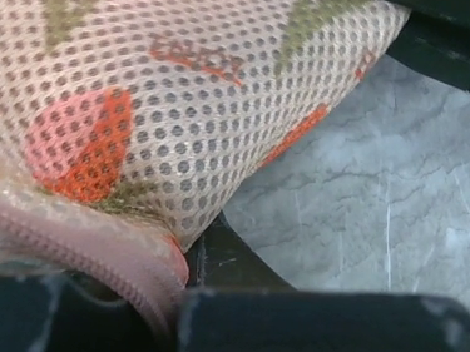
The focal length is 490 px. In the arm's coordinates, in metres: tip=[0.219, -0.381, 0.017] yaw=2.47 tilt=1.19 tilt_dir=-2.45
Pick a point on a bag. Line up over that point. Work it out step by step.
Bag: at (53, 75)
Where the gripper would land: (189, 192)
Offset right in the image ≈ -0.048 m
Offset up in the image ≈ 0.014 m
Image right, in the arm's axes = (cos(yaw), sin(yaw)) = (cos(2.47), sin(2.47)) = (-0.783, 0.622)
Image up, in the arm's axes = (-sin(yaw), cos(yaw)) = (-0.622, -0.783)
Move = offset right × image right + offset up × image up = -0.048 × (-0.783, 0.622) + 0.014 × (-0.622, -0.783) = (0.029, -0.041) m
New position = tip + move = (0.219, -0.381) + (0.029, -0.041) = (0.248, -0.422) m
Distance to move = √(0.029² + (-0.041)²) = 0.050 m
Lined up already (within 0.02 m)? 0.050 ≥ 0.02, so no
